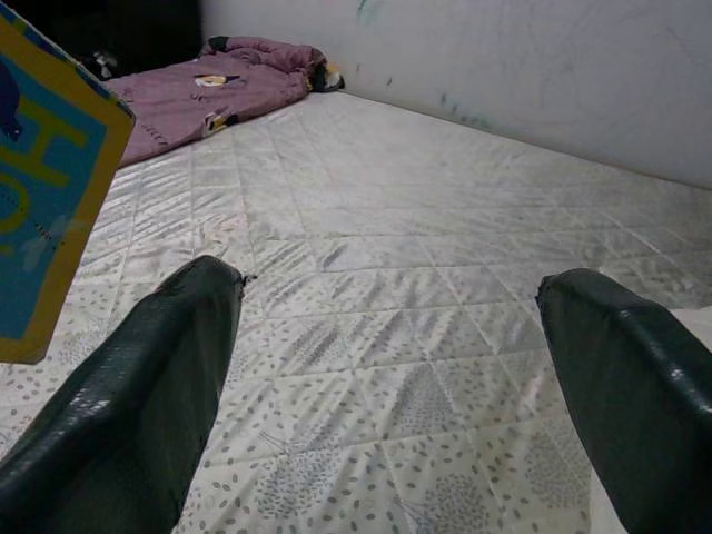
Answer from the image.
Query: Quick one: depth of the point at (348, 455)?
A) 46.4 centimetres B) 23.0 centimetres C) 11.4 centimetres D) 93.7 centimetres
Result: A) 46.4 centimetres
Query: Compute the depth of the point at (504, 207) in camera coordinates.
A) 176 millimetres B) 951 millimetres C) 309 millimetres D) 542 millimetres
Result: B) 951 millimetres
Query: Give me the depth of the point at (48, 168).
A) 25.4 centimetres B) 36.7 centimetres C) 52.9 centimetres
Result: A) 25.4 centimetres
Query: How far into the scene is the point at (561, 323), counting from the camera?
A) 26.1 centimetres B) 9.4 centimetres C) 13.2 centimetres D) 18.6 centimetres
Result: B) 9.4 centimetres
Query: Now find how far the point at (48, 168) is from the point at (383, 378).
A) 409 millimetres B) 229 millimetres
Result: A) 409 millimetres
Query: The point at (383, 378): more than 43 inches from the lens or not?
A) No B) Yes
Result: A) No
